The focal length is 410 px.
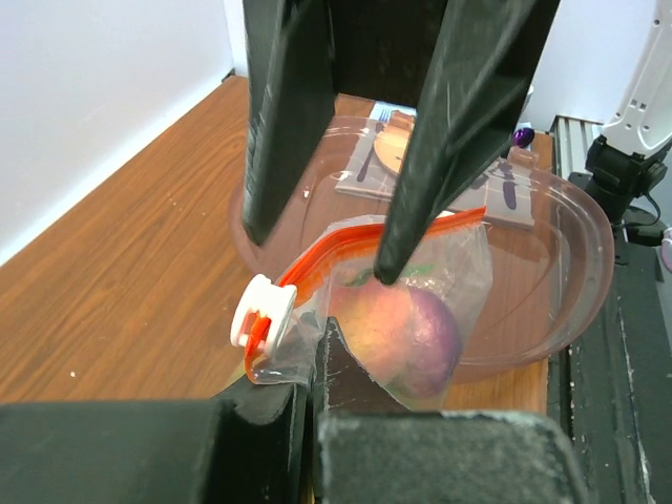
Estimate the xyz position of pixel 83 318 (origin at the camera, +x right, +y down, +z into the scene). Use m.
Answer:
(-0.315, 0.077, 0.492)

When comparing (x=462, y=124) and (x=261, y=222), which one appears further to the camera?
(x=261, y=222)

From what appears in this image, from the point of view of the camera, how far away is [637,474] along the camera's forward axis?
0.38 meters

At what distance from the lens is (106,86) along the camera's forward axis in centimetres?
64.8

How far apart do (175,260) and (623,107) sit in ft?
1.95

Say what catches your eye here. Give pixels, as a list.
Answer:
- fake food (420, 331)

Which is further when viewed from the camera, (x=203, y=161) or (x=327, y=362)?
(x=203, y=161)

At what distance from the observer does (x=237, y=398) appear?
0.247 feet

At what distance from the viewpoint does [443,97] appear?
10.2cm

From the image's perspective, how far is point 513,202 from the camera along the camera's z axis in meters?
0.59

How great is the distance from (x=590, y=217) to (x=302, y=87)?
0.47 meters

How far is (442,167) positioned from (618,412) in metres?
0.45

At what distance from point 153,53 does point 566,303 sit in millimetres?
765

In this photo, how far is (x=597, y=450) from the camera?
39.6 cm

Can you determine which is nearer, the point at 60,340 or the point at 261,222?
the point at 261,222

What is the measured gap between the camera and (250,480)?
0.158 feet

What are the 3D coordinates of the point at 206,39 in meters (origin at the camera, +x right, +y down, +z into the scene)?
(-0.286, -0.453, 0.850)

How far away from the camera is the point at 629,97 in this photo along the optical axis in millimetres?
465
